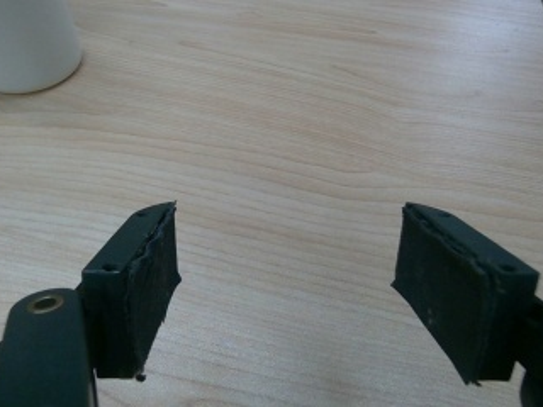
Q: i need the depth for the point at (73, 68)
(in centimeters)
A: It's roughly 24 centimeters from the lens.
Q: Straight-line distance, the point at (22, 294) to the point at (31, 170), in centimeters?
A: Close to 7 centimeters.
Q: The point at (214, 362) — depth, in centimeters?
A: 14 centimeters from the camera.
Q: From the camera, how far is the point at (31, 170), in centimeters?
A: About 19 centimeters from the camera.
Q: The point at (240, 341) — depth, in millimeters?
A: It's about 141 millimeters away.
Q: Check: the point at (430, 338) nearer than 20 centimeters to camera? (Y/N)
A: Y
